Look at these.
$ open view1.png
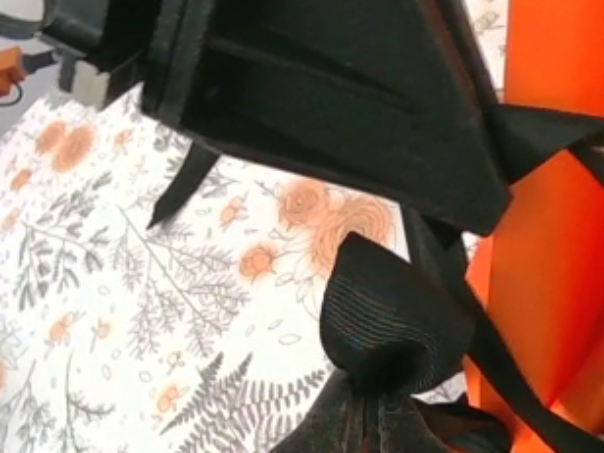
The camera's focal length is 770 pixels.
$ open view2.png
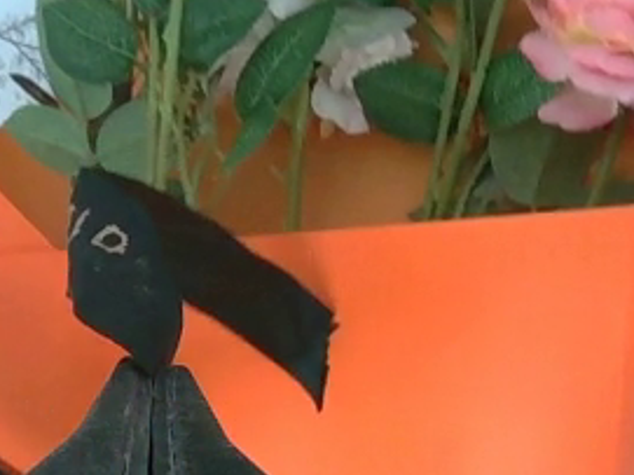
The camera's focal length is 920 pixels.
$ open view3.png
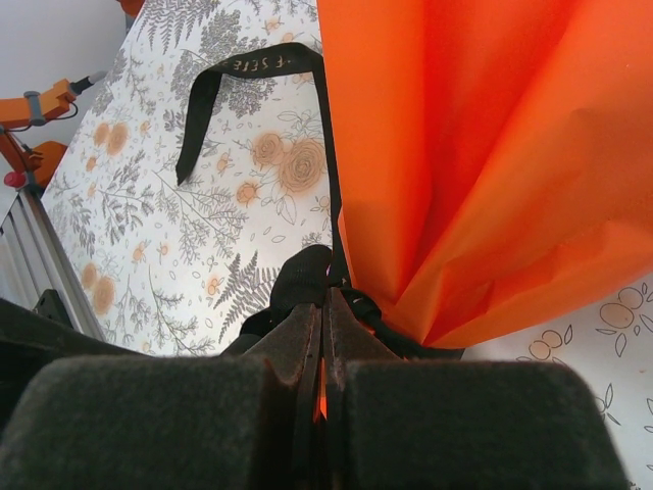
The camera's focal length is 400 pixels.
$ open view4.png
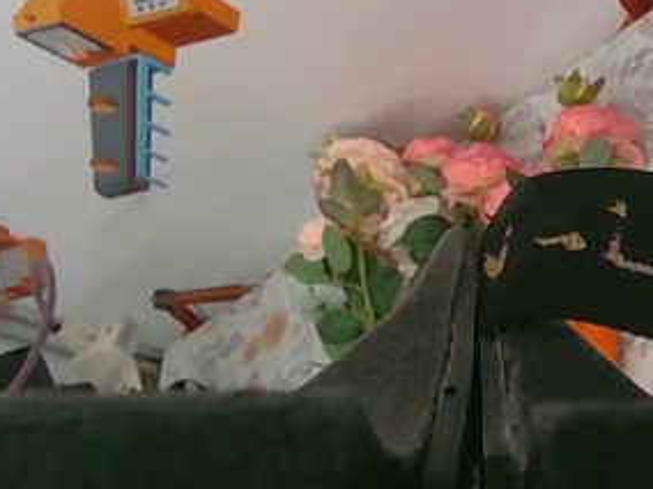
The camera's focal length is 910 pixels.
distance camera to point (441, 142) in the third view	193 mm
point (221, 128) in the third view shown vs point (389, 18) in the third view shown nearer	point (389, 18) in the third view shown
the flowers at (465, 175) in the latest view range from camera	700 mm
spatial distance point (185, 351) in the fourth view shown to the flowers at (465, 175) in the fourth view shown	520 mm
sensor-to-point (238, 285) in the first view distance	398 mm
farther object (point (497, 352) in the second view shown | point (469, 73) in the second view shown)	point (469, 73) in the second view shown
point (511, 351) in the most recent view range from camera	93 mm
